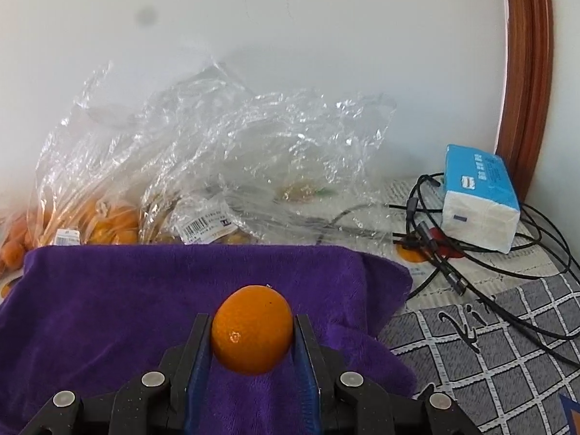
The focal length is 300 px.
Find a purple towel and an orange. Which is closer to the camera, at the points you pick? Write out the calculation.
Purple towel: at (91, 318), depth ≈ 24.8 cm
Orange: at (252, 322), depth ≈ 10.1 cm
Comparison: 10.1 < 24.8
Answer: orange
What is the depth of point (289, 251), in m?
0.238
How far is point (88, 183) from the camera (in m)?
0.324
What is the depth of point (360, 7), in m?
0.244
